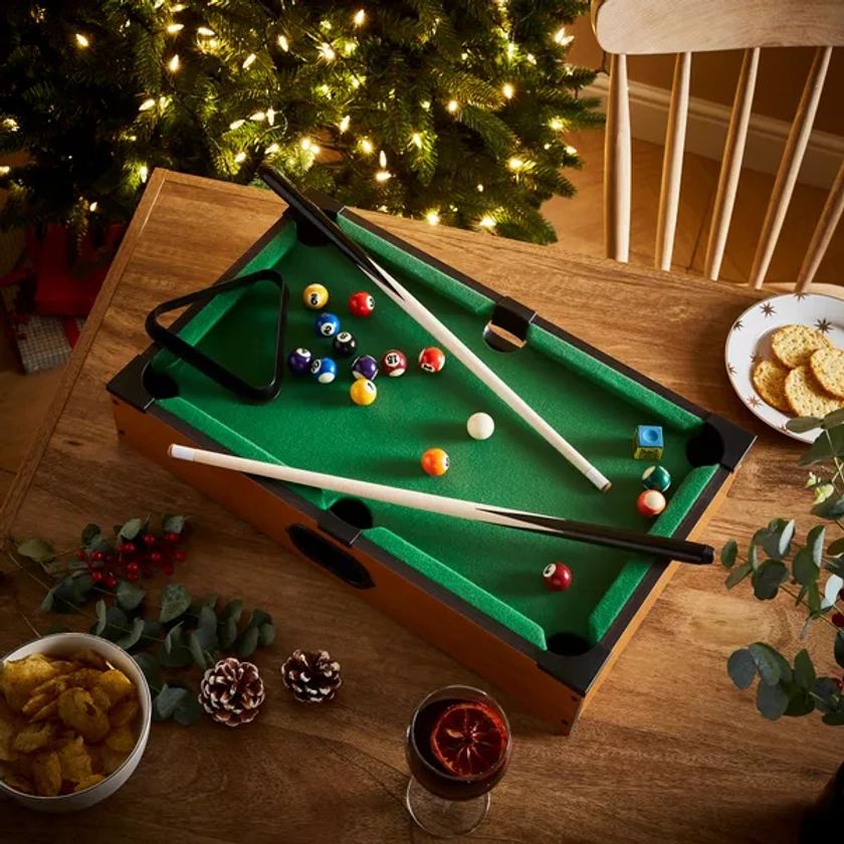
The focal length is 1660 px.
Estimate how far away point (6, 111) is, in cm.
251.6
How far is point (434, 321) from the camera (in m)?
1.818
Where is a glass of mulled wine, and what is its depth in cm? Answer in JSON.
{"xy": [455, 760], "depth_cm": 156.8}
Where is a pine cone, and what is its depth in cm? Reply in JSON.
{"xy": [231, 691], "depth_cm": 164.7}
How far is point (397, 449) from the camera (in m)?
1.768
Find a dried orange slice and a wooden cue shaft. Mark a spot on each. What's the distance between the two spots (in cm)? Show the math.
Dried orange slice: at (469, 740), depth ~ 158.1 cm
Wooden cue shaft: at (461, 507), depth ~ 168.0 cm
Offset in the image plane ~ 21.5 cm
Depth offset = 168.0 - 158.1 = 9.9 cm
Straight-line distance = sqrt(offset in the image plane**2 + depth offset**2) = sqrt(21.5**2 + 9.9**2) = 23.7 cm
